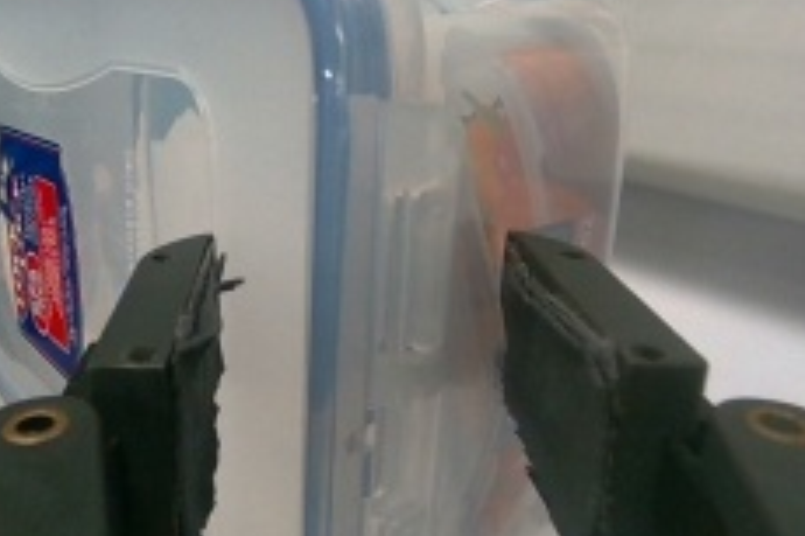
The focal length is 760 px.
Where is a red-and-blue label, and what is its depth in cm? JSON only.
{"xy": [33, 173], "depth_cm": 20.3}
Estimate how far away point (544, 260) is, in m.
0.09
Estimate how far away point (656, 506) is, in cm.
7.4
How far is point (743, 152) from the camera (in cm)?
28.4
